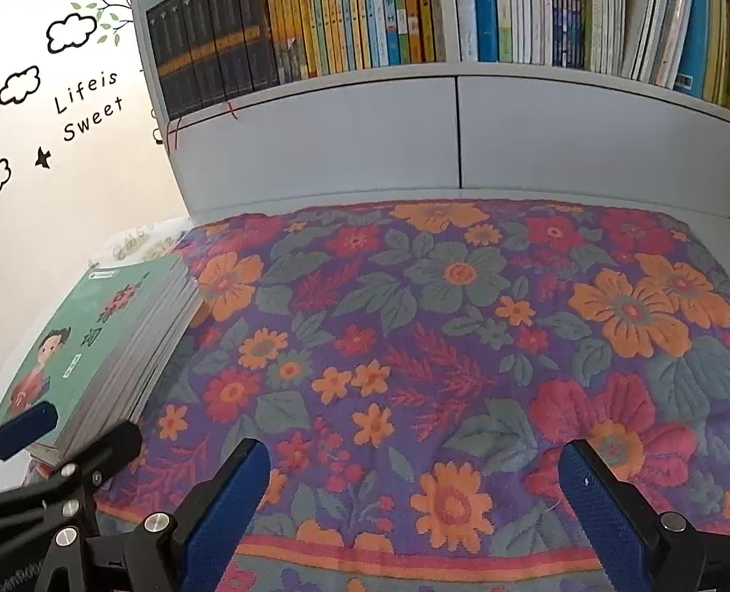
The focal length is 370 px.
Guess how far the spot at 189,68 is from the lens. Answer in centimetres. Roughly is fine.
49
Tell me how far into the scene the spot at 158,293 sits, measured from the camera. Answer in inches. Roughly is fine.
12
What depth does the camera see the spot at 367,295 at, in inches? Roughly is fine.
13
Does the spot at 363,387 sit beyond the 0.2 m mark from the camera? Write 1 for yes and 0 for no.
1
